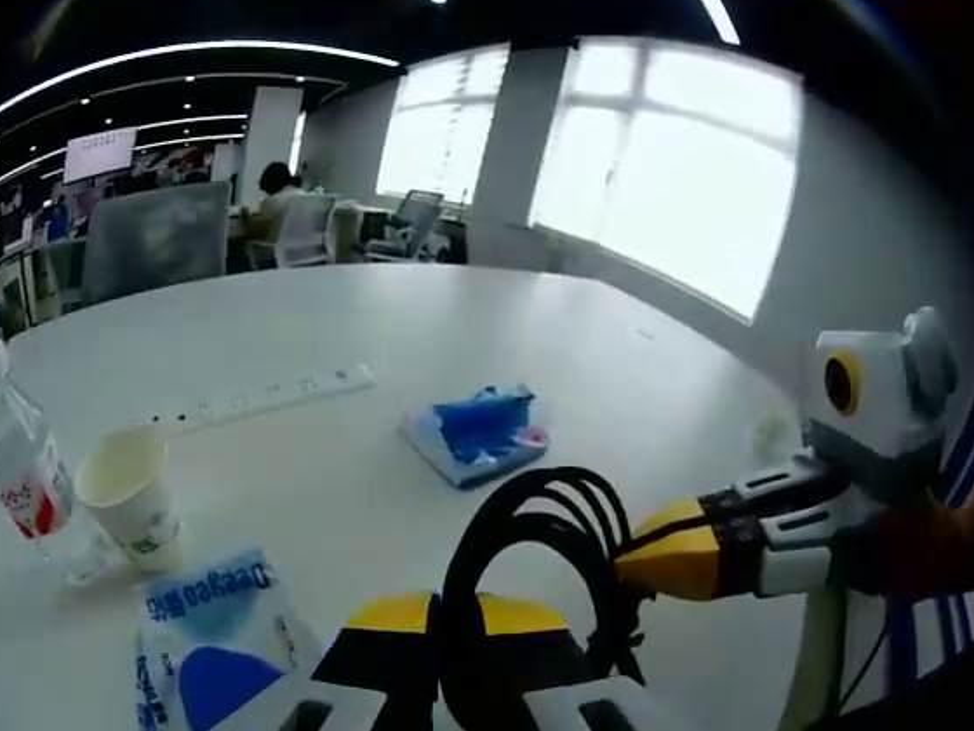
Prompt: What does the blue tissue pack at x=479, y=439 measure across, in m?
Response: Approx. 0.081 metres

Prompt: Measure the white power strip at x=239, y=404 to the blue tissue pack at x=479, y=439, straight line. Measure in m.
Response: Approx. 0.269 metres

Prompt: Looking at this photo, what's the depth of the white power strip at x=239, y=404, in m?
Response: Approx. 0.351 metres

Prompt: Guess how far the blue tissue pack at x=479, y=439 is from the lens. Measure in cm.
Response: Approx. 36.2 centimetres

